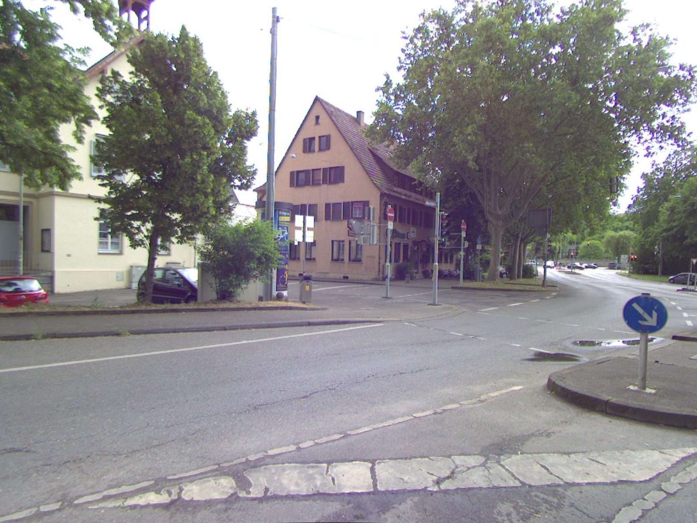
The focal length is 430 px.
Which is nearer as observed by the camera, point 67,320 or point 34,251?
point 67,320

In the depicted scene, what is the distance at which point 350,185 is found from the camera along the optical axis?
3367cm

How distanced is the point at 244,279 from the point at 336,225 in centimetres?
2243

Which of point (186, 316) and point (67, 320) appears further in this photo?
point (186, 316)

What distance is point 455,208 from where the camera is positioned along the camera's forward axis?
38.5m

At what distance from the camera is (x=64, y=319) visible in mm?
8304

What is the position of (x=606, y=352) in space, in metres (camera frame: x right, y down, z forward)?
(4.19, 1.43, 7.13)

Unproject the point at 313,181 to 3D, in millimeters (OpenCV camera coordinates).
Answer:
(-2925, -6323, 35504)

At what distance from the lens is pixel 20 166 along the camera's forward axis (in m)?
14.4

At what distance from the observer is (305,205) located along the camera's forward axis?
35944 millimetres

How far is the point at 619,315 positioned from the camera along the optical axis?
5114 mm

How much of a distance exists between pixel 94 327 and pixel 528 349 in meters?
7.98

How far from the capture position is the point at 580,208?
42007mm

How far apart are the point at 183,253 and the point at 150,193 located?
51.9ft

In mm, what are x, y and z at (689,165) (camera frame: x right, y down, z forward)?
(57026, -15366, 74085)

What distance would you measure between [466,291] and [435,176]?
657 inches

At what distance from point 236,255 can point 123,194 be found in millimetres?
3323

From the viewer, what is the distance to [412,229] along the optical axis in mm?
38403

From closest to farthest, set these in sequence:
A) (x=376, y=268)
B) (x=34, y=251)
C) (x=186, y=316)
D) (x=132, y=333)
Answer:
(x=132, y=333)
(x=186, y=316)
(x=34, y=251)
(x=376, y=268)

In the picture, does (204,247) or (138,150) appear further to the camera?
(204,247)

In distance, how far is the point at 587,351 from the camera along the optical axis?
25.4 ft

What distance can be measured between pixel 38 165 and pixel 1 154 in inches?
34.1

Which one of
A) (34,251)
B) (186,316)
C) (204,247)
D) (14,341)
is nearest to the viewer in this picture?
(14,341)
